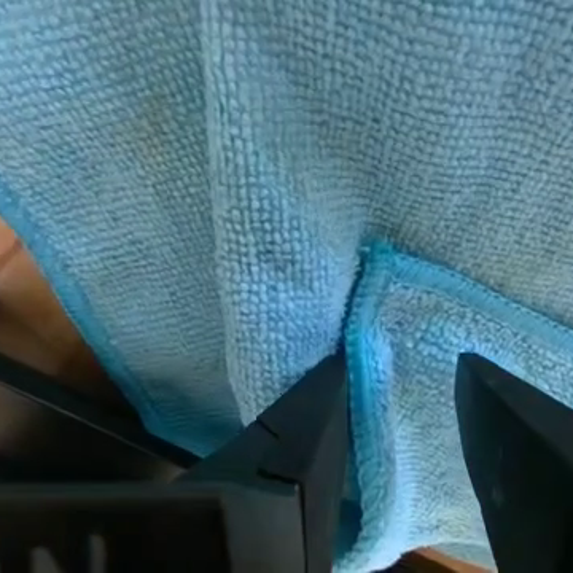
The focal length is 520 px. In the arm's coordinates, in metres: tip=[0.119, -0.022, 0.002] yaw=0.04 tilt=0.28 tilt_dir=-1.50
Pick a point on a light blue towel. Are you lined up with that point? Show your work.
Light blue towel: pixel (397, 303)
Spot straight below the gripper: (396, 373)
Error right in the image: about 0.000 m
Error up in the image: about 0.014 m
Image right, in the arm's axes = (cos(yaw), sin(yaw)) = (cos(0.04), sin(0.04)) = (0.999, 0.040)
Image up, in the arm's axes = (-sin(yaw), cos(yaw)) = (-0.040, 0.999)
Move = error right * image right + error up * image up = 0.000 * (0.999, 0.040) + 0.014 * (-0.040, 0.999) = (-0.001, 0.014) m
Goal = tip + move = (0.119, -0.022) + (-0.001, 0.014) = (0.118, -0.008) m
Length of the move = sqrt((-0.001)^2 + 0.014^2) = 0.014 m
Lined up (within 0.02 m)? 0.014 < 0.02, so yes
